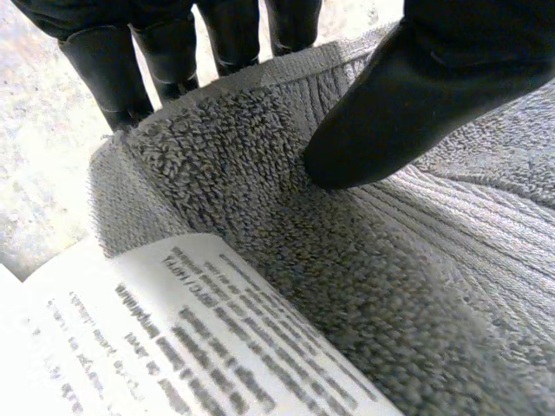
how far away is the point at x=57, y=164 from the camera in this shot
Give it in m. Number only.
0.517
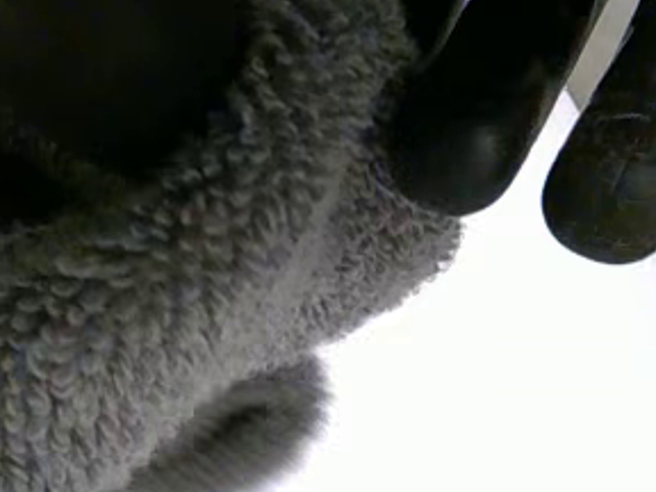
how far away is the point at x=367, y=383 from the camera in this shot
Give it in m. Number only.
0.313
